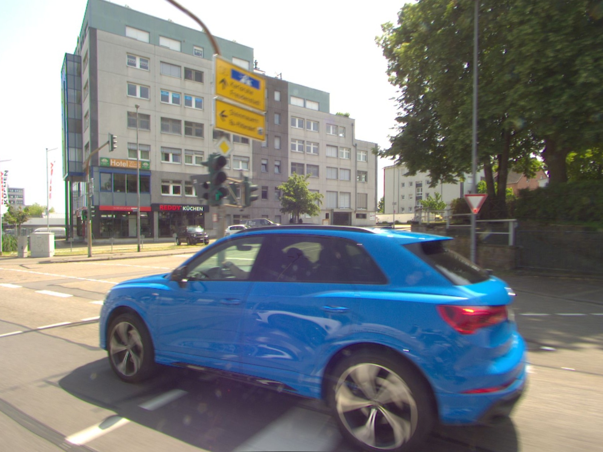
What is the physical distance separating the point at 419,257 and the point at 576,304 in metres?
8.37

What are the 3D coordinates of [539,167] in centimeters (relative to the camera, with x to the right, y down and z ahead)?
(1607, -380, 2599)

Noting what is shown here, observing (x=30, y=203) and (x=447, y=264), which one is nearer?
(x=447, y=264)

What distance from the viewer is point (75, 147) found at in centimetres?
3945

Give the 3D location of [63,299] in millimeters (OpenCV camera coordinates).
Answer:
(-5925, 1749, 8873)

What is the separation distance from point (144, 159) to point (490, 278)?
40398 mm

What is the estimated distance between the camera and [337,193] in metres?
55.1

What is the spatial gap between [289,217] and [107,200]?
2253 centimetres

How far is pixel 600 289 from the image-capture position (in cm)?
1007

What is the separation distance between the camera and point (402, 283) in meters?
3.44

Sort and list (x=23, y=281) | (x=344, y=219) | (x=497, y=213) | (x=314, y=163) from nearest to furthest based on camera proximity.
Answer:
(x=23, y=281) → (x=497, y=213) → (x=314, y=163) → (x=344, y=219)

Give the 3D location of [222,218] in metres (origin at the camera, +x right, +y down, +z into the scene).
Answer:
(-9.44, -0.85, 43.78)

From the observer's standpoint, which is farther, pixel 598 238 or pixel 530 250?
pixel 530 250

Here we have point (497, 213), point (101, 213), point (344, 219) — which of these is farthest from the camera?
point (344, 219)

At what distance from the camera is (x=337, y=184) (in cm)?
5500

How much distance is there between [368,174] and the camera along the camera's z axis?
5902 centimetres

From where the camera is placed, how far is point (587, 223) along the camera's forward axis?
13524 millimetres

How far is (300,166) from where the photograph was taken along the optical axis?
167 feet

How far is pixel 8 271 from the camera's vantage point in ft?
51.0

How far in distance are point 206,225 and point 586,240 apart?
118ft

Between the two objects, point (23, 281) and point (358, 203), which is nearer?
point (23, 281)

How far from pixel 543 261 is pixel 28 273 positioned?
19.5 meters

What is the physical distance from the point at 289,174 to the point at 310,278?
153ft
